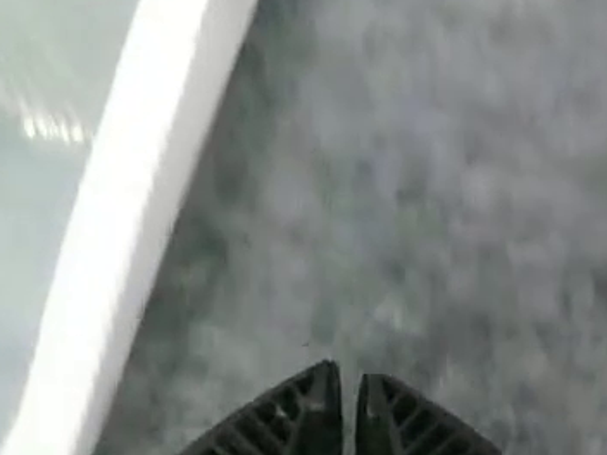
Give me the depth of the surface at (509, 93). 13.9 centimetres
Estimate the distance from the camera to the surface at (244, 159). 14.3 centimetres
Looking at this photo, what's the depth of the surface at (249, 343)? 13.5 centimetres
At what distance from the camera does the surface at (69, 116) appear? 15.1 centimetres
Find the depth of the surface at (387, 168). 13.9 centimetres
